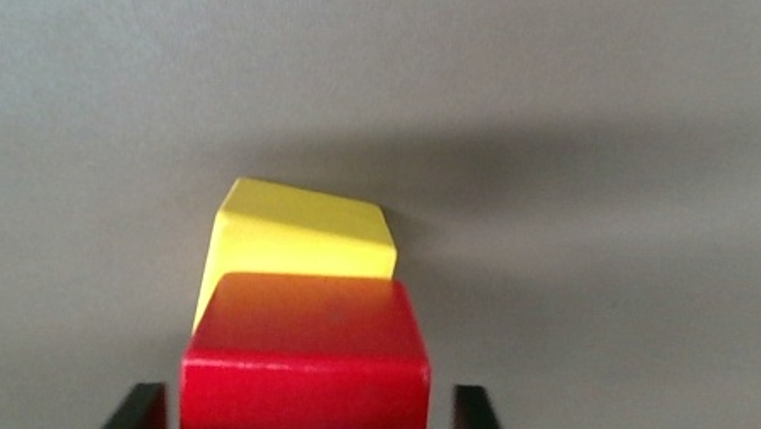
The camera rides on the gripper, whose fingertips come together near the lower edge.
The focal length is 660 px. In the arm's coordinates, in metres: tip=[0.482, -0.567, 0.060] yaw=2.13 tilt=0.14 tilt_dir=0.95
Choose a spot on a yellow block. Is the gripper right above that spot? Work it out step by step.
Yellow block: at (300, 238)
Where the gripper would land: (309, 413)
Error right in the picture ≈ -0.001 m
Error up in the picture ≈ 0.041 m
Picture right, in the arm's axes = (cos(yaw), sin(yaw)) = (cos(2.13), sin(2.13)) = (-0.531, 0.848)
Picture up, in the arm's axes = (-sin(yaw), cos(yaw)) = (-0.848, -0.531)
Move = error right · picture right + error up · picture up = -0.001 · (-0.531, 0.848) + 0.041 · (-0.848, -0.531) = (-0.034, -0.023) m
Goal = tip + move = (0.482, -0.567) + (-0.034, -0.023) = (0.448, -0.590) m
Distance to move = √((-0.034)² + (-0.023)²) = 0.041 m
Lined up (within 0.02 m)? 0.041 ≥ 0.02, so no
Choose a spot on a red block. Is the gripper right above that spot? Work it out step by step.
Red block: at (305, 406)
Where the gripper would land: (309, 413)
Error right in the picture ≈ 0.000 m
Error up in the picture ≈ 0.021 m
Picture right, in the arm's axes = (cos(yaw), sin(yaw)) = (cos(2.13), sin(2.13)) = (-0.531, 0.848)
Picture up, in the arm's axes = (-sin(yaw), cos(yaw)) = (-0.848, -0.531)
Move = error right · picture right + error up · picture up = 0.000 · (-0.531, 0.848) + 0.021 · (-0.848, -0.531) = (-0.018, -0.011) m
Goal = tip + move = (0.482, -0.567) + (-0.018, -0.011) = (0.464, -0.578) m
Distance to move = √((-0.018)² + (-0.011)²) = 0.021 m
Lined up (within 0.02 m)? 0.021 ≥ 0.02, so no
